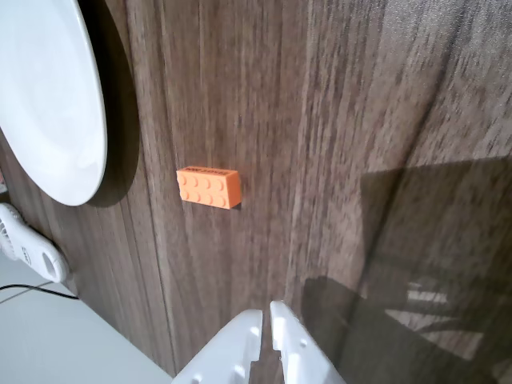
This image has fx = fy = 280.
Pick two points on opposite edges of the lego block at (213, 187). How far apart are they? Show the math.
Real size ≈ 3.5 cm
Opposite edges: (179, 183), (240, 191)
Apparent size = sqrt((240 - 179)^2 + (191 - 183)^2) = 62 px
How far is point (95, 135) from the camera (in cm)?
18.1
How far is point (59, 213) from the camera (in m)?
0.324
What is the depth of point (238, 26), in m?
0.116
